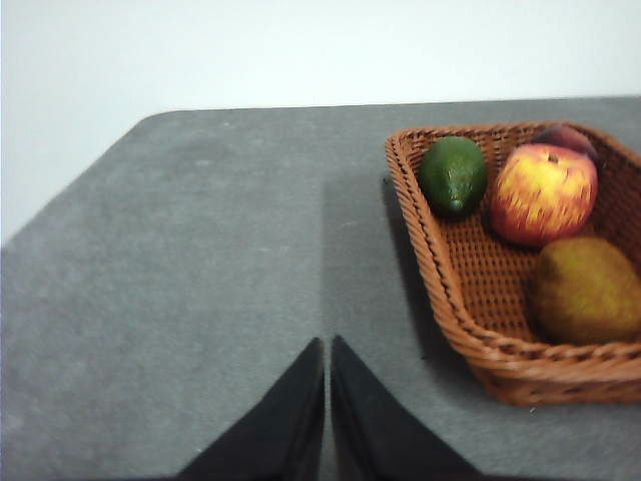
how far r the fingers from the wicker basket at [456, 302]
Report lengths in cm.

11.8 centimeters

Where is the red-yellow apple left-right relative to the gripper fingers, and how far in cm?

right: 14.3 centimeters

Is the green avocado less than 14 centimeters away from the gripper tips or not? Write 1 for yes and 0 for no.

0

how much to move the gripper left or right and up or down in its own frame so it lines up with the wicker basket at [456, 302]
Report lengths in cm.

right: 6.2 centimeters and down: 3.6 centimeters

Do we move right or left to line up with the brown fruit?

right

